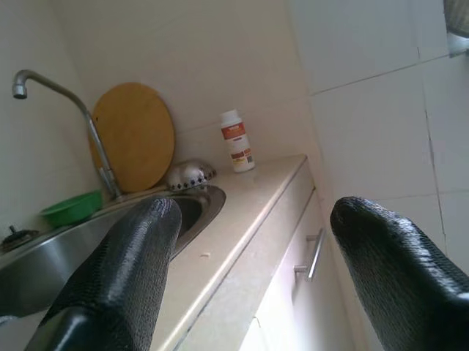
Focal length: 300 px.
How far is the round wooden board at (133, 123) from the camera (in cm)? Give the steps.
True size ≈ 28.0 cm
Opposite edges: (118, 85), (156, 182)
Size in the image = sqrt((156 - 118)^2 + (182 - 85)^2) = 104 px
Depth = focal length * true size / size in the image = 300 * 28.0 / 104 = 80.8 cm
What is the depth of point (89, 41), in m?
0.802
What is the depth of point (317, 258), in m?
0.473
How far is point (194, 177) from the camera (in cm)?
66.0
